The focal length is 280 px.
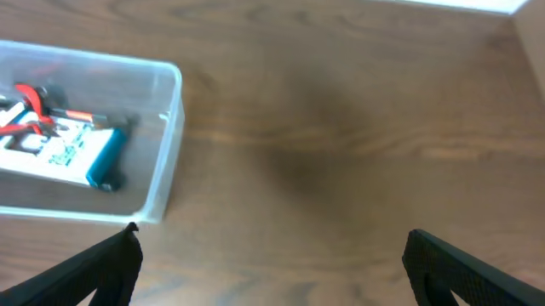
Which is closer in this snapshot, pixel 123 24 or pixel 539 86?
pixel 123 24

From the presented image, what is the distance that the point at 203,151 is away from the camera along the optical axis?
1.300 ft

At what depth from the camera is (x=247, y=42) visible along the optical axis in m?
0.48

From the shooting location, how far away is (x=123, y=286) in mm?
85

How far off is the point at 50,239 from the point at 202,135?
0.22 meters

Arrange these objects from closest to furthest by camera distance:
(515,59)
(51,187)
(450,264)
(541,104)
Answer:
1. (450,264)
2. (51,187)
3. (541,104)
4. (515,59)

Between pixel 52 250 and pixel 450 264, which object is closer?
pixel 450 264

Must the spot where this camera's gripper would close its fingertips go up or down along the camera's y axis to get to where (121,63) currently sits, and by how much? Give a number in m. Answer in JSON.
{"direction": "up", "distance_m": 0.138}

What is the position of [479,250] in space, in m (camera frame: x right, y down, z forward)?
(0.293, 0.138, 0.383)

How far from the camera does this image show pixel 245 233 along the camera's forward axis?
0.36 meters

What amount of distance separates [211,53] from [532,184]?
21.99 inches

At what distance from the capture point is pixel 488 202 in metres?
0.41

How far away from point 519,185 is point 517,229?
7.3cm

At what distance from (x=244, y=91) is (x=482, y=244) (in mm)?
414

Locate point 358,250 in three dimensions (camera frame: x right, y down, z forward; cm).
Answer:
(11.8, 13.1, 36.6)

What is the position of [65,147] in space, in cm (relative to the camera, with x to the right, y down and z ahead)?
(-25.0, -0.5, 33.4)

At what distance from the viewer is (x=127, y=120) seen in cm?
39.9

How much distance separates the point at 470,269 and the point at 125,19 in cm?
56.6

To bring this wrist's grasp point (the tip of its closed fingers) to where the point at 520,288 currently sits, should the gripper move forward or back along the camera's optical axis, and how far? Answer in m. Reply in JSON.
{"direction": "back", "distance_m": 0.037}

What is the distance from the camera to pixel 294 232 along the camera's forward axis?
1.202ft

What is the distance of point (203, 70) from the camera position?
0.45 meters

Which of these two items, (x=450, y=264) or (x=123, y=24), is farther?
(x=123, y=24)

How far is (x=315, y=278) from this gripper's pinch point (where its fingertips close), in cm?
28.7

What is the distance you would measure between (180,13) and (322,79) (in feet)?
0.91

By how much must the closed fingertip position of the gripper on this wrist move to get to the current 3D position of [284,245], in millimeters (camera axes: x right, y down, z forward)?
(20, 87, 264)

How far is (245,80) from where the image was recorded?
0.45 metres

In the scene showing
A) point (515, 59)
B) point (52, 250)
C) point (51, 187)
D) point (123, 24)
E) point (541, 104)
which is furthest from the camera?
point (515, 59)
